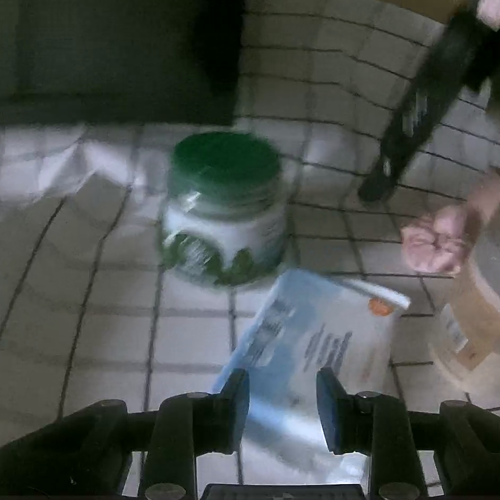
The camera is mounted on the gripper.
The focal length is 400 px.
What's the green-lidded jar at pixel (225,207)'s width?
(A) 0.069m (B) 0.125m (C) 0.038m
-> A
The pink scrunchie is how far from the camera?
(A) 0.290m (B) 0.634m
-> A
